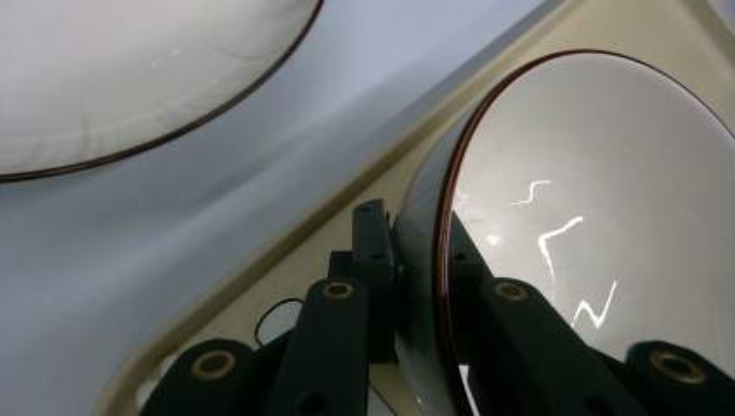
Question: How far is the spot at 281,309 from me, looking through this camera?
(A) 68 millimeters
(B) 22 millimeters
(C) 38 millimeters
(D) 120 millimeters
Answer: D

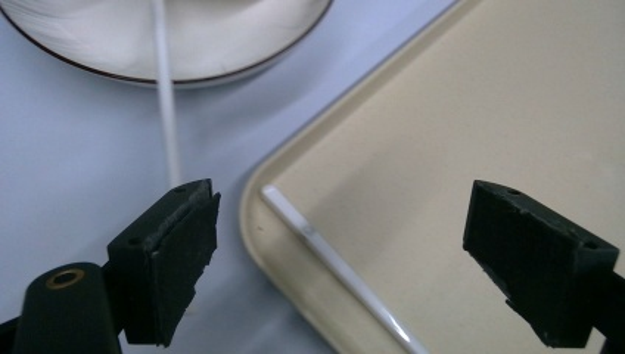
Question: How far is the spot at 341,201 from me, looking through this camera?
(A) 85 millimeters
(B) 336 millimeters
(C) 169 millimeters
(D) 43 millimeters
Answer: C

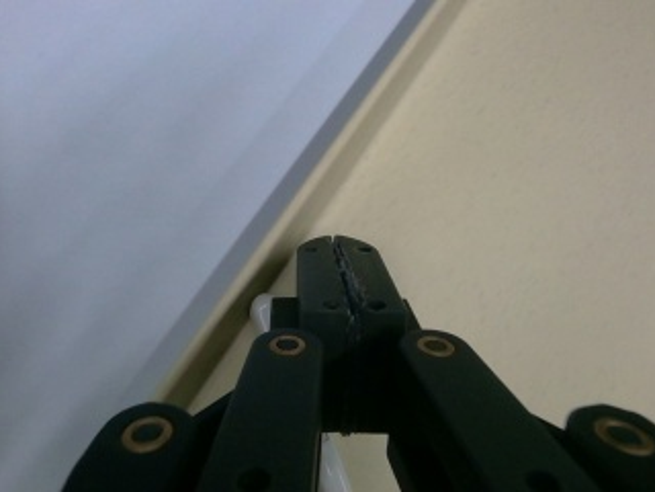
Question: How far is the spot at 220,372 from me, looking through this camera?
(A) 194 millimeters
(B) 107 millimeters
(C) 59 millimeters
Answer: B

